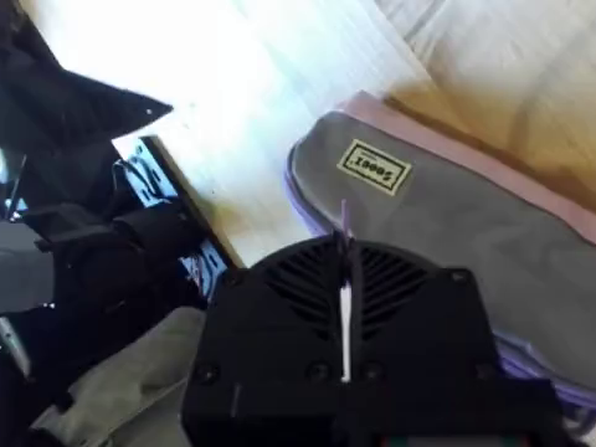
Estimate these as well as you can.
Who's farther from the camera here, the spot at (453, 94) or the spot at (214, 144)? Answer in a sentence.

Between the spot at (214, 144) and the spot at (453, 94), the one that lies farther from the camera is the spot at (214, 144).

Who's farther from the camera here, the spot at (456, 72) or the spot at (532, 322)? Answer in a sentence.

Between the spot at (532, 322) and the spot at (456, 72), the one that lies farther from the camera is the spot at (456, 72).

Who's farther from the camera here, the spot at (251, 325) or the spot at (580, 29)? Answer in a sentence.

Between the spot at (580, 29) and the spot at (251, 325), the one that lies farther from the camera is the spot at (580, 29).

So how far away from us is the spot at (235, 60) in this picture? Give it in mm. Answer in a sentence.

The spot at (235, 60) is at a depth of 380 millimetres.

